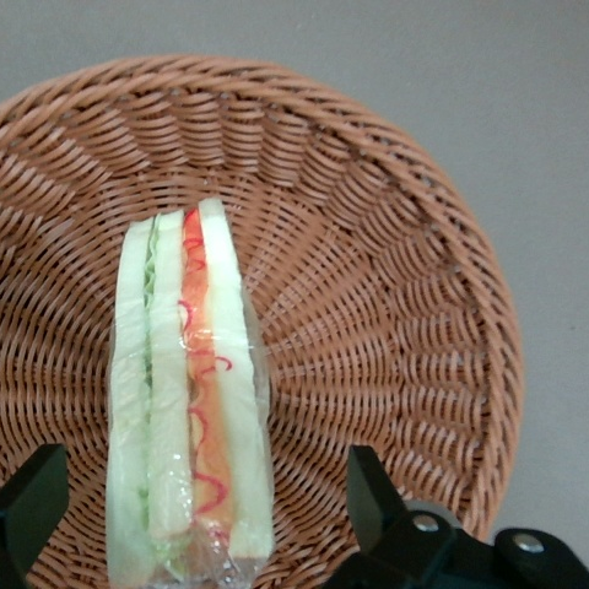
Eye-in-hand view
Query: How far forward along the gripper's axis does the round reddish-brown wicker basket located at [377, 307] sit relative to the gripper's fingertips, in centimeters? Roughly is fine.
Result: 9 centimeters
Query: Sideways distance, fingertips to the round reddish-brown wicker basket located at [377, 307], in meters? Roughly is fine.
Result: 0.08 meters to the right
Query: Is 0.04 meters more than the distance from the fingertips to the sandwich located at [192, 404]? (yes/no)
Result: Yes
